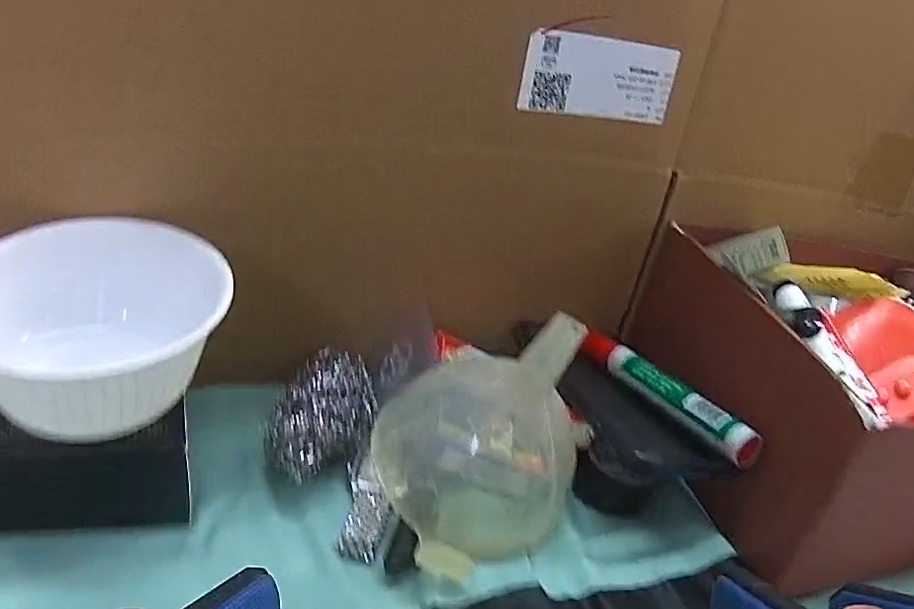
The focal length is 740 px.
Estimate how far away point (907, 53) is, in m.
0.36
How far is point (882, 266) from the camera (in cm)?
45.4
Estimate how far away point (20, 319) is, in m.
0.26
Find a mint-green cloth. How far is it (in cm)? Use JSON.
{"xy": [7, 560], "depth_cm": 24.0}
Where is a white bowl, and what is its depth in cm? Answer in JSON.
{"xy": [88, 326], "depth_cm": 28.4}
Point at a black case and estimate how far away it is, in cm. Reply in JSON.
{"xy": [633, 420], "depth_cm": 33.3}
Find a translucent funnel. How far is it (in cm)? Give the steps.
Position in the image: (480, 467)
Edge pixels: (461, 355), (538, 548)
Size in the image = sqrt((538 - 461)^2 + (548 - 355)^2) = 208 px
True size ≈ 8.5 cm
Depth = focal length * true size / size in the image = 740 * 8.5 / 208 = 30.2 cm
